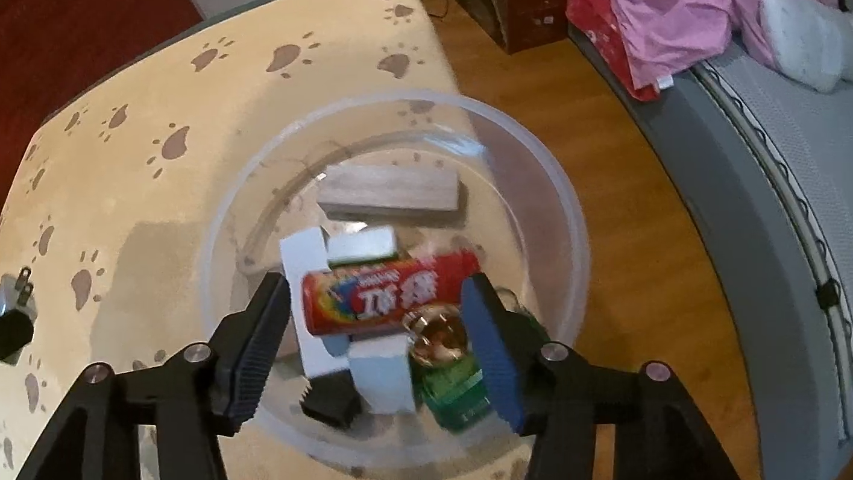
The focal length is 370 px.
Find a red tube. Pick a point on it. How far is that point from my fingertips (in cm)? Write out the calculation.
Where the fingertips would meet: at (381, 287), depth ≈ 12.9 cm
Red tube: at (392, 292), depth ≈ 17.3 cm
Forward = object depth - fingertip depth = 17.3 - 12.9 = 4.4 cm
Right of the fingertips ≈ 0.6 cm
Down from the fingertips ≈ 1.5 cm
Distance = sqrt(forward^2 + right^2 + down^2) = sqrt(4.4^2 + 0.6^2 + 1.5^2) = 4.7 cm
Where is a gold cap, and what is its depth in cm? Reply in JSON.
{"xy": [439, 336], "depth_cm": 16.3}
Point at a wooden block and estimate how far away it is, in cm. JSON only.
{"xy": [392, 190], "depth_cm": 23.3}
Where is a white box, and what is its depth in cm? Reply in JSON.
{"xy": [298, 255], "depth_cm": 22.1}
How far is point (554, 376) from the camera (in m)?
0.066
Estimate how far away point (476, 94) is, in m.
1.232
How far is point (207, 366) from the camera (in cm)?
7.0
